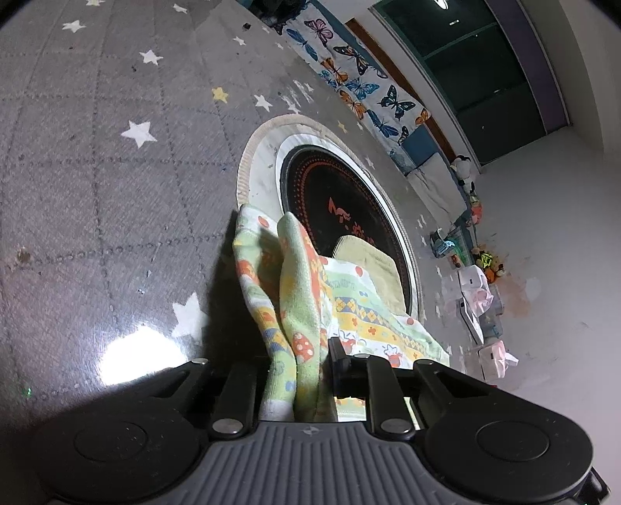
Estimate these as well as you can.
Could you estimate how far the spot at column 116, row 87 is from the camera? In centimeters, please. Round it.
It's about 13 centimeters away.
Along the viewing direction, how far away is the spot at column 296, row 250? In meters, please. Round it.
It's 0.15 meters away.
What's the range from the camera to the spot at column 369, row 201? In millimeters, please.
Roughly 395 millimeters from the viewpoint.
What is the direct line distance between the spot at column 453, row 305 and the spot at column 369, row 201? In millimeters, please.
Roughly 308 millimeters in a straight line.
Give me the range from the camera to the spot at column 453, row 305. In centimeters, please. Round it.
Somewhere near 54 centimeters.
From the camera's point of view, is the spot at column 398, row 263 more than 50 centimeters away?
no
